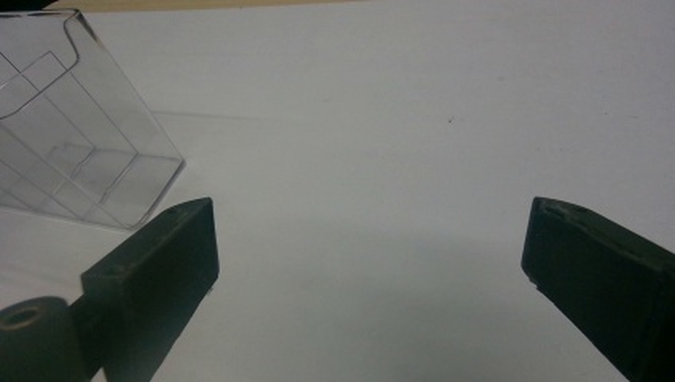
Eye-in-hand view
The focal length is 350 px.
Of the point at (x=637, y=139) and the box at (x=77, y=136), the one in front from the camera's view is the box at (x=77, y=136).
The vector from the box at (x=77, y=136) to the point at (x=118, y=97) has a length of 3 cm.
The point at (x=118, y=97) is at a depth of 18 cm.
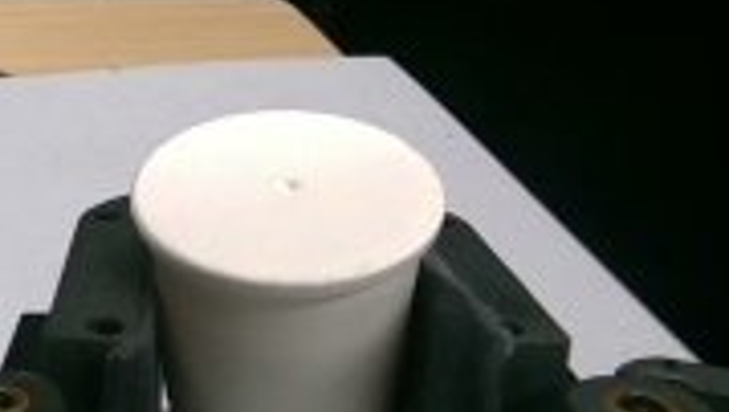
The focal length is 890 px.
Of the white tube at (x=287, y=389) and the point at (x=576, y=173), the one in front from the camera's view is the white tube at (x=287, y=389).
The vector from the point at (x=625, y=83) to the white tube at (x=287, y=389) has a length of 92 cm.
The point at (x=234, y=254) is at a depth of 8 cm.
